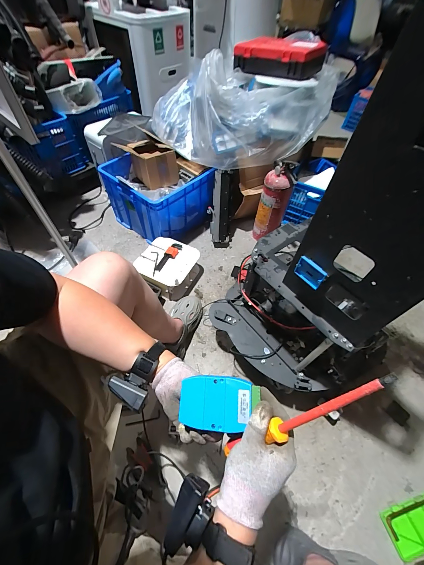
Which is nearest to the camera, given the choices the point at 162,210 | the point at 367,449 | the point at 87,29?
the point at 367,449

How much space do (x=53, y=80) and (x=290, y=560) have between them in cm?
205.8

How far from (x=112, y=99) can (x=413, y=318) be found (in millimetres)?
1950

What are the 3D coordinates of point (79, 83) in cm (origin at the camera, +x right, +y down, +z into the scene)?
(-65.2, -97.8, 115.9)

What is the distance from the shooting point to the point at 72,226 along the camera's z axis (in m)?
1.31

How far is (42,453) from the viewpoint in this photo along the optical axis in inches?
10.37

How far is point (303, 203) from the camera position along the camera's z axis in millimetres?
1294

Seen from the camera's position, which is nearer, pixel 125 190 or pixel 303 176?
pixel 125 190

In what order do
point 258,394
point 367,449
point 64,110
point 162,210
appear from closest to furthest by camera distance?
point 258,394
point 367,449
point 162,210
point 64,110

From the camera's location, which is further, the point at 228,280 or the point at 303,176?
the point at 303,176

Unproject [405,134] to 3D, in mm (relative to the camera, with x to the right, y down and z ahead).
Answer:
(250, -191, 305)

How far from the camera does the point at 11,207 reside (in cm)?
103.1

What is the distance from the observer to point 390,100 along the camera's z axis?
29.1cm

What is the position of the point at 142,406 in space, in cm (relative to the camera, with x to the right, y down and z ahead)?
(-11.3, 20.1, 38.2)

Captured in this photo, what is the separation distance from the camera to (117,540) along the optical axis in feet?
1.16

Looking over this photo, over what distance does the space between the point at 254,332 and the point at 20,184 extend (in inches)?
36.01

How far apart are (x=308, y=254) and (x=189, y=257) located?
649 millimetres

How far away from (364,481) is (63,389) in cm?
88.8

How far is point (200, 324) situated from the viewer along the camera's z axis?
3.295 feet

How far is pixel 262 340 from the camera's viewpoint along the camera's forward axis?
80.0 cm

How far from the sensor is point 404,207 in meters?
0.34

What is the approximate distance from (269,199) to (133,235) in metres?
0.73

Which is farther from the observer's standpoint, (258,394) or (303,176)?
(303,176)
